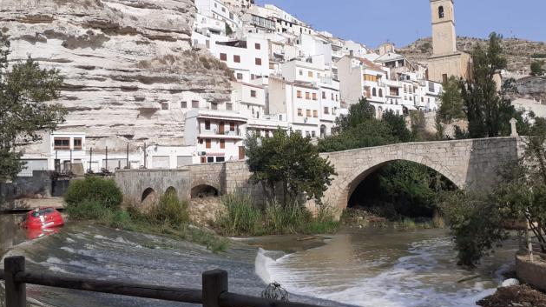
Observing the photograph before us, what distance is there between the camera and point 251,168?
2751 cm

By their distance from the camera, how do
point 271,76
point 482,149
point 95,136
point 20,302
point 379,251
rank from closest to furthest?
point 20,302, point 379,251, point 482,149, point 95,136, point 271,76

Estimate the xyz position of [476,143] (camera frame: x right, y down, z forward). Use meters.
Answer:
(9.06, -0.46, 23.98)

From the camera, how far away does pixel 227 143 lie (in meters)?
41.3

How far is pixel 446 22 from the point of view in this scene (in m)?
65.8

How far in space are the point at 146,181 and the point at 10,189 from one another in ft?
19.8

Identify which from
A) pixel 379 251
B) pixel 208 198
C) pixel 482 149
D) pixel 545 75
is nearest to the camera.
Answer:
pixel 379 251

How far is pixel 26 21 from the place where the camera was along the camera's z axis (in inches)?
1611

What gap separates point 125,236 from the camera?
16799 millimetres

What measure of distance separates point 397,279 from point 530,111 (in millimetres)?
48178

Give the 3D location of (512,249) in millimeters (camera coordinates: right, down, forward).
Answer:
(7797, 3107, 17569)

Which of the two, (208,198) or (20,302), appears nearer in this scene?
(20,302)

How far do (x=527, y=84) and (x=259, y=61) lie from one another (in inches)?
1549

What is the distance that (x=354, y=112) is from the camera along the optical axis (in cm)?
4530

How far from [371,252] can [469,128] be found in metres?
16.9

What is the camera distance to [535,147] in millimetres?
13277

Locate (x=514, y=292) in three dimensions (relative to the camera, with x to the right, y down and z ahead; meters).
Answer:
(4.60, 2.65, 10.30)

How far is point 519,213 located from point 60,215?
45.2ft

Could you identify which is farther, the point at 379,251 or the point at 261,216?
the point at 261,216

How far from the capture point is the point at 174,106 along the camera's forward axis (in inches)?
1739

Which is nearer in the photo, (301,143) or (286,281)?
(286,281)

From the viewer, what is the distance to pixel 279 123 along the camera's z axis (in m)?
45.9

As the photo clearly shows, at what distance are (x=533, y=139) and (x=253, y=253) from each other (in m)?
9.16
